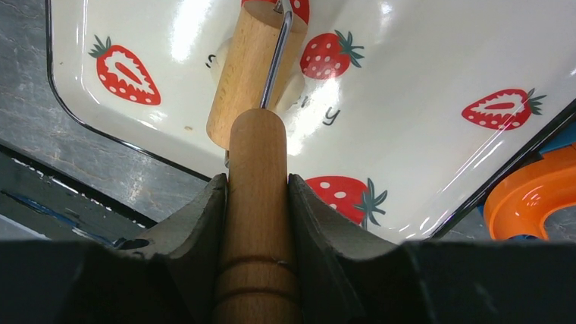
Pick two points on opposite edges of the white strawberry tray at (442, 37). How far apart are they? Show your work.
Actual size: about 39.2 cm
Edges: (61, 100), (573, 100)
Size in pixels = 573 - 61 = 512 px
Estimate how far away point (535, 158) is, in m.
0.22
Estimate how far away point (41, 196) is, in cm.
39.0
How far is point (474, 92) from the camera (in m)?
0.22
